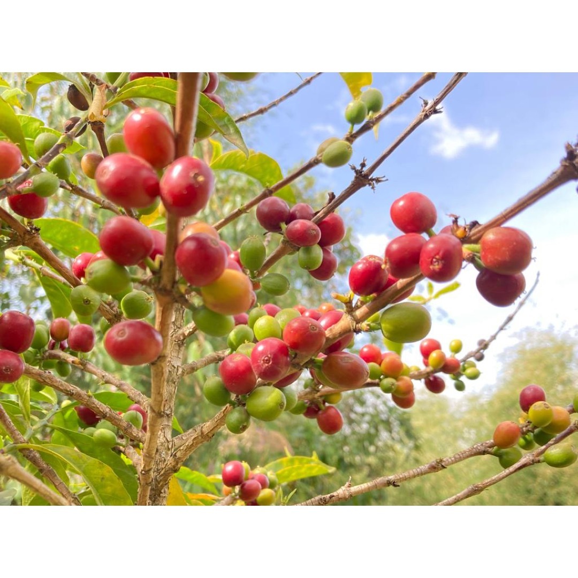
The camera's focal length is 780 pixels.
Input: What width must the gripper clear to close on the coffee cherry located at (128, 180)?
Output: 1.2 cm
Input: Say the depth of the thin twig located at (277, 100).
Output: 31.4 cm
Input: What's the depth of the coffee cherry located at (128, 180) in this frame?
Output: 17.7 cm
